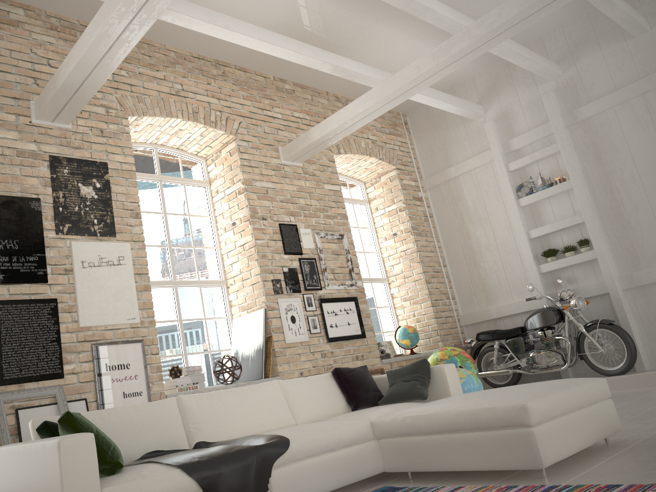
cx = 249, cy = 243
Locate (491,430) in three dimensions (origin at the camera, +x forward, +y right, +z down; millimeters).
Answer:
(3211, 1363, 1056)

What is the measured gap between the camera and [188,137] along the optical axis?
6.89 m

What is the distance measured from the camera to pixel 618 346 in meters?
6.78

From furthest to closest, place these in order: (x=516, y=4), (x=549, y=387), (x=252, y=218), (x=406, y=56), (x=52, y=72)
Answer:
(x=406, y=56) > (x=252, y=218) > (x=52, y=72) > (x=516, y=4) > (x=549, y=387)

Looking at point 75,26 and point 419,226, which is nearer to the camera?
point 75,26

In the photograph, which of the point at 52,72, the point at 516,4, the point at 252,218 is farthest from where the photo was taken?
the point at 252,218

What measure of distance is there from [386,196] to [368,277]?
1.34 metres

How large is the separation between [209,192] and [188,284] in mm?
1315

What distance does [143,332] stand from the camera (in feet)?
17.5

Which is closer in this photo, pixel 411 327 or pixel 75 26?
pixel 75 26

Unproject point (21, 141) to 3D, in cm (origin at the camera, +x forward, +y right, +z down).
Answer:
(518, -207, -92)

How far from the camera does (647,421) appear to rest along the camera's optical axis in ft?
14.2

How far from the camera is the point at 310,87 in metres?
8.20

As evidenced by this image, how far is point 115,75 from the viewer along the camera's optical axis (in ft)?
19.9

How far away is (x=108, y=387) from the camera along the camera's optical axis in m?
4.96

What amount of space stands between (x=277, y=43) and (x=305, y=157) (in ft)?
5.84

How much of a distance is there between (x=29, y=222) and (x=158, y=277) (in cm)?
182

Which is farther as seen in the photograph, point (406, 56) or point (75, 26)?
point (406, 56)

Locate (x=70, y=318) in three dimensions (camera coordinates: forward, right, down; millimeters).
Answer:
(4950, -1547, 656)

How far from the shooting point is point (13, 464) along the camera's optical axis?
9.89 ft

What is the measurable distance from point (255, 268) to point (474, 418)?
3591 mm

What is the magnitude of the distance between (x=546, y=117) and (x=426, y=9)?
3223 millimetres

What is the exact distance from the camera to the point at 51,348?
15.6ft
